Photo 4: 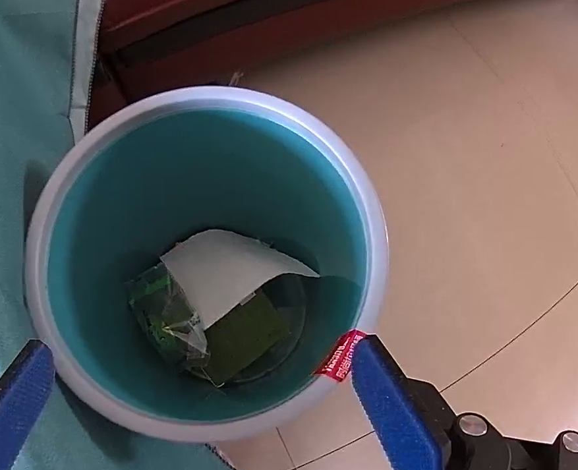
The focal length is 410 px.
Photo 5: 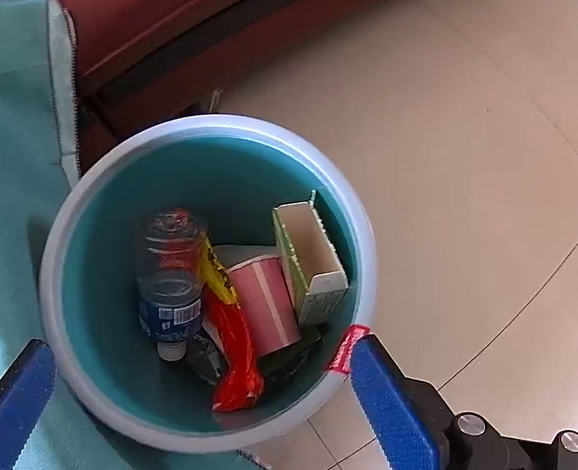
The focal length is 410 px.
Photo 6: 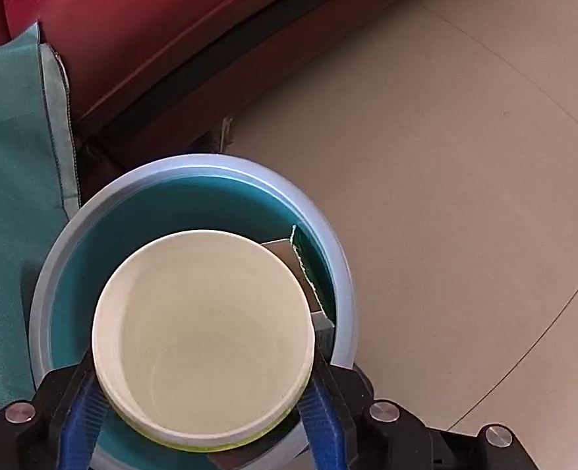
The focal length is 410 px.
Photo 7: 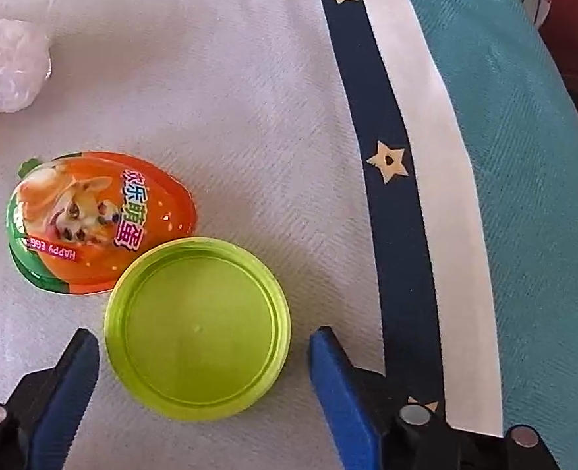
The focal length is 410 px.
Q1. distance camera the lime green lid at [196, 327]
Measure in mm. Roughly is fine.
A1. 120

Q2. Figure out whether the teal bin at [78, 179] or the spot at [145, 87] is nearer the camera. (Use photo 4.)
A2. teal bin at [78, 179]

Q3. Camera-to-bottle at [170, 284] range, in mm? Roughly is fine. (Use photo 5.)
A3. 355

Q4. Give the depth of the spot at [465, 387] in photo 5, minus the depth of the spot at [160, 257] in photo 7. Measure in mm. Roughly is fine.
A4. 500

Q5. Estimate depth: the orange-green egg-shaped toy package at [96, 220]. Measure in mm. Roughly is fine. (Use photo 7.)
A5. 109

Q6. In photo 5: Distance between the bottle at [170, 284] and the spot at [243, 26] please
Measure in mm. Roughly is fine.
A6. 417

